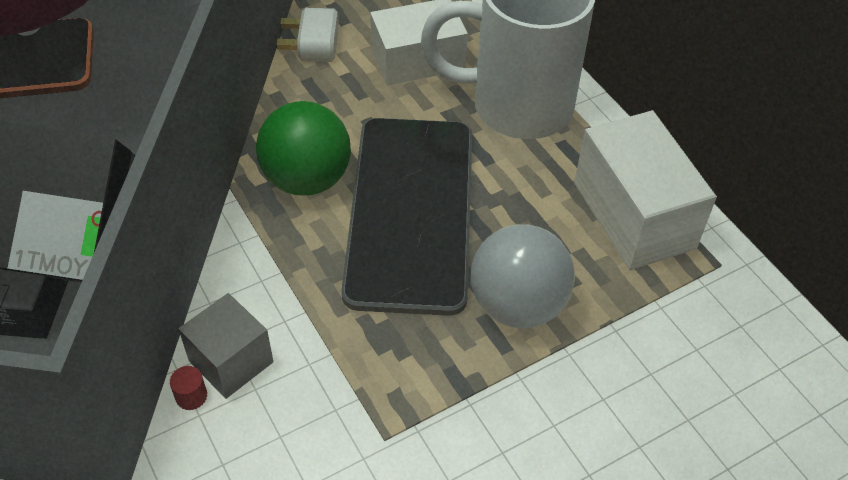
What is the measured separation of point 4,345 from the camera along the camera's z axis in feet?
1.78

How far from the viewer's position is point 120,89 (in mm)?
667

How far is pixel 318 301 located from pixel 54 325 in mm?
145

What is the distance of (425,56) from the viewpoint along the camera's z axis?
63.8 centimetres

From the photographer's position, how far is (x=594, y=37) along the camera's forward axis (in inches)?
49.09

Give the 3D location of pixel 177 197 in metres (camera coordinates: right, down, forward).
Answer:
(-0.128, -0.022, 0.520)

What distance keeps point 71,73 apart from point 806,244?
0.75 metres

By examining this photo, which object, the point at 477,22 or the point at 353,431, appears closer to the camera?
the point at 353,431

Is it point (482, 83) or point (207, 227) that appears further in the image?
point (482, 83)

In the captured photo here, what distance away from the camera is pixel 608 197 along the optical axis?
22.96 inches

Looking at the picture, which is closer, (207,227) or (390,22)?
(207,227)

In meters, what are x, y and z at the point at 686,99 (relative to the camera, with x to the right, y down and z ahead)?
(0.297, -0.159, 1.129)

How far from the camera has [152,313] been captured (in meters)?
0.50

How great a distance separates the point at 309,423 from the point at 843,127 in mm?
643

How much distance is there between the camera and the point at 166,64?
683 mm

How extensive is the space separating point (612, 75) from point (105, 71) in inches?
28.74

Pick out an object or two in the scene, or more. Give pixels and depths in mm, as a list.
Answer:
- block (405,41): 657 mm
- cube (227,345): 513 mm

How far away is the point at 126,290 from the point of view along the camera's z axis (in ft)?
1.52
